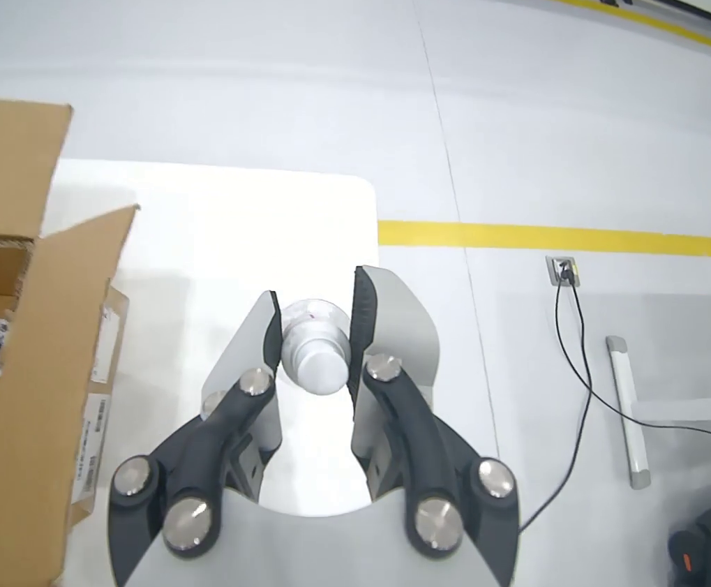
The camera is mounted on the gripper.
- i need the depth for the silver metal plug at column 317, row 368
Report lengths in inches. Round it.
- about 4 in
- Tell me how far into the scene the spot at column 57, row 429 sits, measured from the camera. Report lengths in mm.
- about 195 mm
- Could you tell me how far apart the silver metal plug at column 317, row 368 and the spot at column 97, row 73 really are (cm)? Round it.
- about 172 cm
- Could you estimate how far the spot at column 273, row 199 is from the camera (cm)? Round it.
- about 44 cm
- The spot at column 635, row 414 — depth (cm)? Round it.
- about 109 cm
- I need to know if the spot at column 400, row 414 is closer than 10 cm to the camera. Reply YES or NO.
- YES
